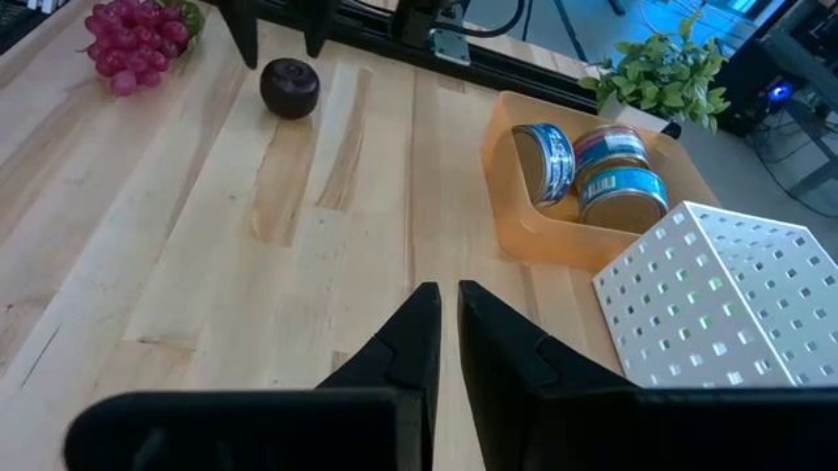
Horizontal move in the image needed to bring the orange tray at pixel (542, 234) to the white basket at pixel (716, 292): right.
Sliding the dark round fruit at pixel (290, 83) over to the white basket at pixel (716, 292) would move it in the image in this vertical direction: down.
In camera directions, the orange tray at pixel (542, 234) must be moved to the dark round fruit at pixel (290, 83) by 9.1 inches left, 5.6 inches up and 0.8 inches forward.
